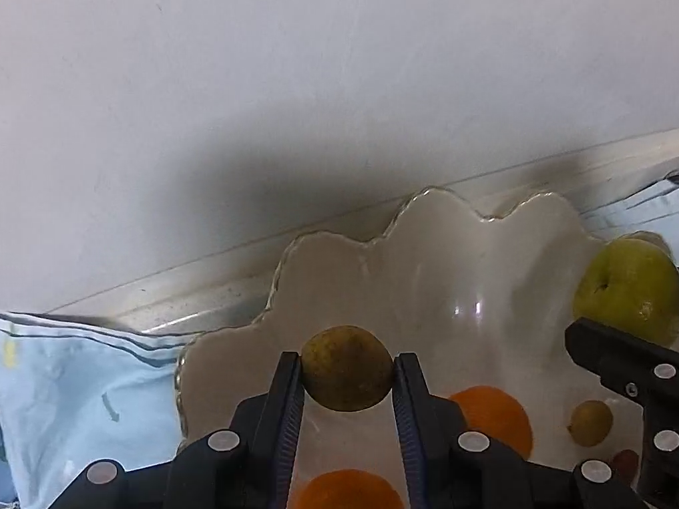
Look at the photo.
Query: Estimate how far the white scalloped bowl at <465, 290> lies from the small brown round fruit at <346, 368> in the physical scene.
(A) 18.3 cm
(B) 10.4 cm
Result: B
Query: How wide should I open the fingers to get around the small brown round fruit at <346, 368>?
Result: 2.5 cm
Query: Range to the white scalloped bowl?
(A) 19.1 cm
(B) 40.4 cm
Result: A
